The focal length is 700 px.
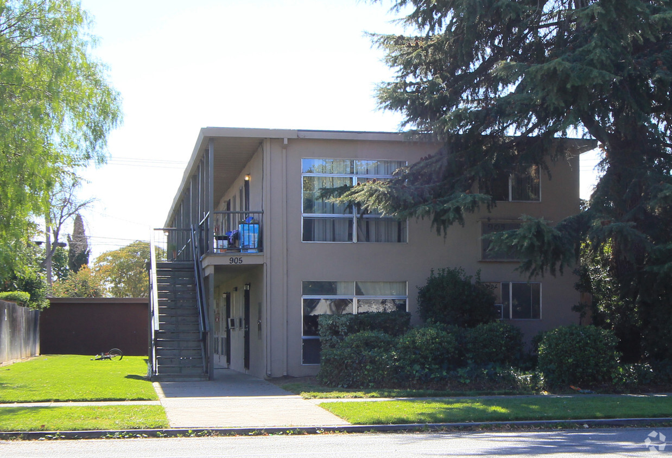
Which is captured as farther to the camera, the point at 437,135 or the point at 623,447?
the point at 437,135

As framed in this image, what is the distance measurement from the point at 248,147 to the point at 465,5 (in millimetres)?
7282

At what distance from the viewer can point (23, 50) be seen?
1628cm

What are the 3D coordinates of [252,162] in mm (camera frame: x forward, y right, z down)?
(20953, -2523, -2000)

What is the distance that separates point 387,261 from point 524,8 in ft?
23.5

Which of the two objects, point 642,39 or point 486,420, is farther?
point 642,39

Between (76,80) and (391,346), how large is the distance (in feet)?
31.8

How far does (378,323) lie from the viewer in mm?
17312

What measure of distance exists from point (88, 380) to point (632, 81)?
14230 millimetres

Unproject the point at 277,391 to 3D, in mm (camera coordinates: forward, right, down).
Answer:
(15211, -1274, 3551)

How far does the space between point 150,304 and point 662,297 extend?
13.0 meters

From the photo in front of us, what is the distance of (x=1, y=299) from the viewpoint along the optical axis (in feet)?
86.2

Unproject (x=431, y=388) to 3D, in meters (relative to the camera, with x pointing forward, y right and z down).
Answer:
(15.04, 2.06, 3.44)

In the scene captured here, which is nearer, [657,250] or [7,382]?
[657,250]

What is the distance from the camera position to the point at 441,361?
15.7 metres

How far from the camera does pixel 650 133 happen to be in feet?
51.0

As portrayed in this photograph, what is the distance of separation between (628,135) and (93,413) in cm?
1238

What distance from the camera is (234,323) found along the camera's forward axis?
959 inches

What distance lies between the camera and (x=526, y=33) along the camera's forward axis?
16.7m

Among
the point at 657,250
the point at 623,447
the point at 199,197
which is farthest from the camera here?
the point at 199,197

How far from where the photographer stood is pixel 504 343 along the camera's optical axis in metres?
16.2

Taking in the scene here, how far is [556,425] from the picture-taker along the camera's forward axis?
10.9 meters

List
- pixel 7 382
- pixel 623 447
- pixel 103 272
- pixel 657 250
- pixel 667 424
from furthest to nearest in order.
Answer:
pixel 103 272 → pixel 7 382 → pixel 657 250 → pixel 667 424 → pixel 623 447
